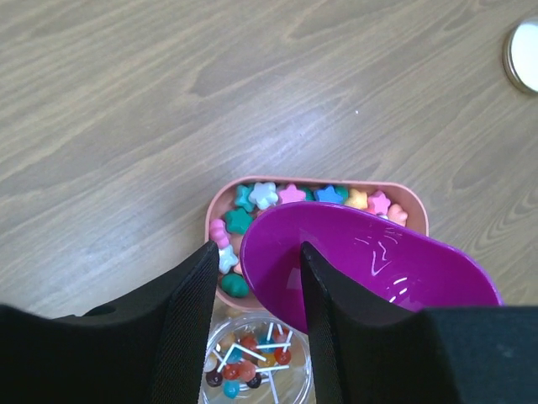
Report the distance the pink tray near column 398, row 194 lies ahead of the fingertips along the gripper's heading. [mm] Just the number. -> 114
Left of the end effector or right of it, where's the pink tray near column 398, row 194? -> right
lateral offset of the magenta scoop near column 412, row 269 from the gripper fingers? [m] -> right: 0.071
